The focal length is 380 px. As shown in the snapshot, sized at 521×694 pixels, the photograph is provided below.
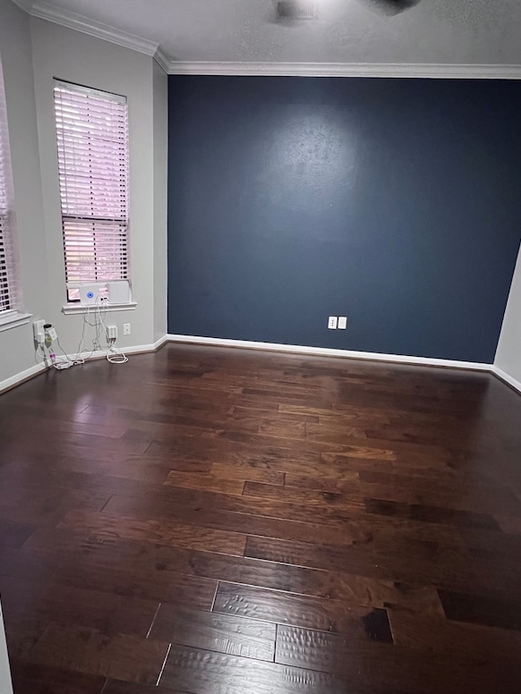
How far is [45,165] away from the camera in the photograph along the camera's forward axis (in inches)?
111

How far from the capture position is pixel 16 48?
2.46 m

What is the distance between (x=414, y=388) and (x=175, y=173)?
3.02 metres

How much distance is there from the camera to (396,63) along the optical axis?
316cm

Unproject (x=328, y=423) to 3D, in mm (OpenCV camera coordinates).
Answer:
(451, 509, 2550)

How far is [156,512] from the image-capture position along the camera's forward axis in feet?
5.48

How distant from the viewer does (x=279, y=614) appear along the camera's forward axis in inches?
49.9

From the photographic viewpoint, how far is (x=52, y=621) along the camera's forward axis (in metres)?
1.19

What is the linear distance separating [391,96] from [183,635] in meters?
4.03

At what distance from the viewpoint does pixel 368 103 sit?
3.34 metres

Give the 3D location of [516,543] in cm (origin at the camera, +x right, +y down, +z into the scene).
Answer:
(108, 83, 165)

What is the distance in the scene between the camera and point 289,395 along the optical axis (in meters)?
2.94

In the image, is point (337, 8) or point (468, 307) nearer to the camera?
point (337, 8)

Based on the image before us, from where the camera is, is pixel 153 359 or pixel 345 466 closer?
pixel 345 466

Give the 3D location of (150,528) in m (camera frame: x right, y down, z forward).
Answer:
(-0.46, 0.75, 1.58)

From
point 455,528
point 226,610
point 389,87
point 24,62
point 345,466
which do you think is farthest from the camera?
point 389,87

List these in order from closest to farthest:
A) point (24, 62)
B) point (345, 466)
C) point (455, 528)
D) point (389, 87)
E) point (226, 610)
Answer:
point (226, 610), point (455, 528), point (345, 466), point (24, 62), point (389, 87)

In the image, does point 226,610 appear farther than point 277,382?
No

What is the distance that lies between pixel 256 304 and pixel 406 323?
153 cm

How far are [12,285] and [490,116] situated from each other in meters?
4.19

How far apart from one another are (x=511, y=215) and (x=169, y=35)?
3298 millimetres

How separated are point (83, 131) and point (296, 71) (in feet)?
6.32

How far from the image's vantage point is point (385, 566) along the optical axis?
1475 mm
